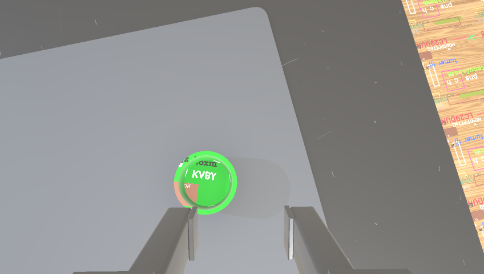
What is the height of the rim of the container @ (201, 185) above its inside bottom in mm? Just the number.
19
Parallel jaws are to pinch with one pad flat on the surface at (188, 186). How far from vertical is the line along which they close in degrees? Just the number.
0
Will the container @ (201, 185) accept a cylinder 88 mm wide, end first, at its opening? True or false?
false
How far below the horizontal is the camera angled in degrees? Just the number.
80
